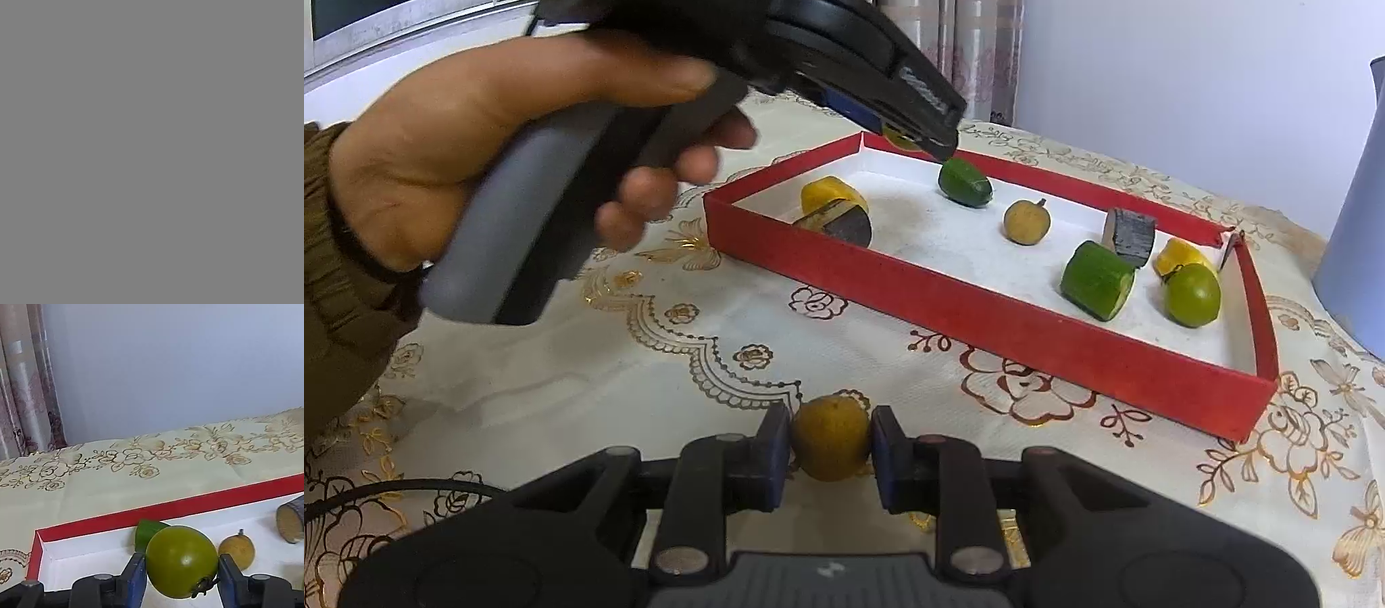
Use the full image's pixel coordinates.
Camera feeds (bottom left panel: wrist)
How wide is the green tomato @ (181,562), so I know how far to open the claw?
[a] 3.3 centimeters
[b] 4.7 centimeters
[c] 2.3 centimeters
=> a
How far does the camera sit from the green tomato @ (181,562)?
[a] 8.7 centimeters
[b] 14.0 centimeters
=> b
